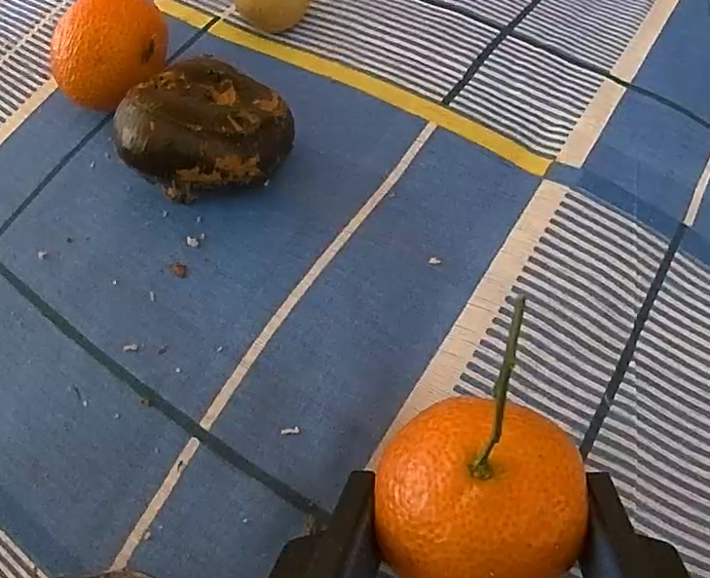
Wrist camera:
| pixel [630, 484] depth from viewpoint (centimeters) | 11.8 |
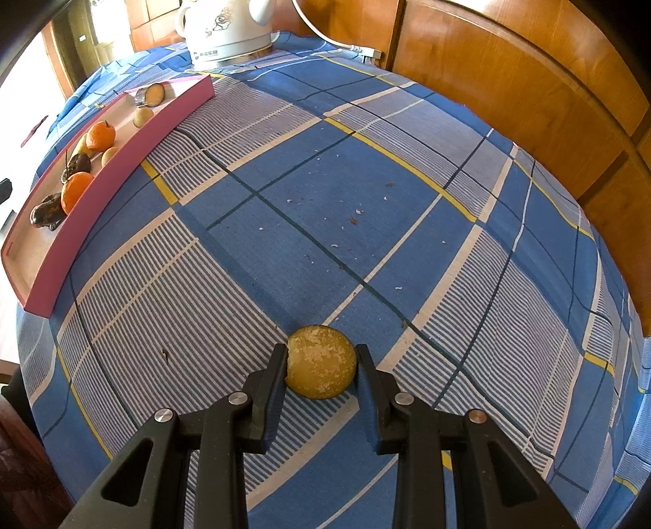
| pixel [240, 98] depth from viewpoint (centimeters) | 21.1 |
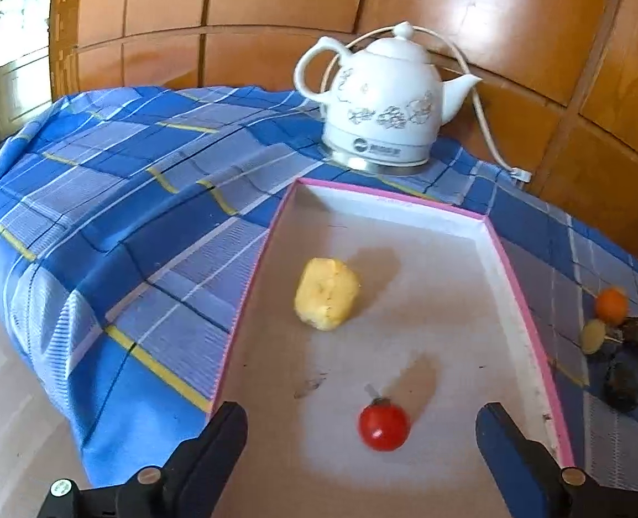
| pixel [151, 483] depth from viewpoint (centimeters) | 6.1 |
